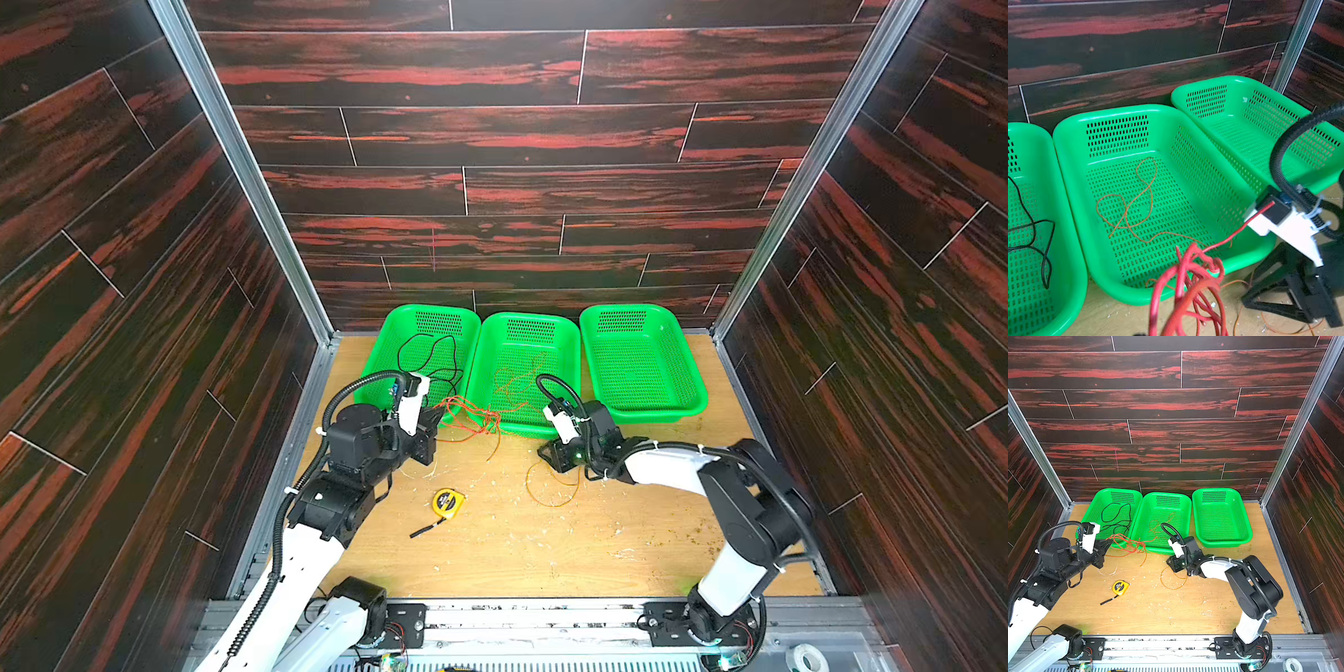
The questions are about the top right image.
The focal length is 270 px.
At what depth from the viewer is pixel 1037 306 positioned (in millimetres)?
337

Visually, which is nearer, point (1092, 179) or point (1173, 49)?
point (1092, 179)

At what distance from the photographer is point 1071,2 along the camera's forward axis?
44.5cm

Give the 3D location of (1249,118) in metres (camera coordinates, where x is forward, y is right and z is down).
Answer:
(0.765, 0.193, -0.119)

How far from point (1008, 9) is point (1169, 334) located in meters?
0.483

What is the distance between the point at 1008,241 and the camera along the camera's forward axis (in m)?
0.399

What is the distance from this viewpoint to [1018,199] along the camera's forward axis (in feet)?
1.512

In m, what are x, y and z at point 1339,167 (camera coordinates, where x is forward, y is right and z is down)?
(0.598, 0.332, 0.003)

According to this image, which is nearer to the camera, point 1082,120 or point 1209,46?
point 1082,120

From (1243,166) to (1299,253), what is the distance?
200 mm

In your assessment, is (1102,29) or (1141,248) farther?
(1102,29)

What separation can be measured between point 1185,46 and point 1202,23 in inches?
2.17

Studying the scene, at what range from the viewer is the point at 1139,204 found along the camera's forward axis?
502 millimetres

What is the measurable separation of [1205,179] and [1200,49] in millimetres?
309

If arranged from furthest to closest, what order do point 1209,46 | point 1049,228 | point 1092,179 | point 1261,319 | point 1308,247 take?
1. point 1209,46
2. point 1092,179
3. point 1049,228
4. point 1261,319
5. point 1308,247

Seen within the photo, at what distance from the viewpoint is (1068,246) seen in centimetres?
31.6

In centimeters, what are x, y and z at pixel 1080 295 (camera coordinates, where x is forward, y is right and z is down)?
(27.4, -10.3, 13.0)

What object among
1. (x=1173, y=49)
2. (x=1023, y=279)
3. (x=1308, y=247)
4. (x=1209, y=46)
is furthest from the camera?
(x=1209, y=46)

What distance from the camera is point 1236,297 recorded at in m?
0.408

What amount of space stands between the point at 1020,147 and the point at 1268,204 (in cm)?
43.0

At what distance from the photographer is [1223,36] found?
2.225 feet

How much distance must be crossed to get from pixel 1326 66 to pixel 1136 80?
20.81 inches

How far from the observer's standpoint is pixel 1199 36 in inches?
25.00
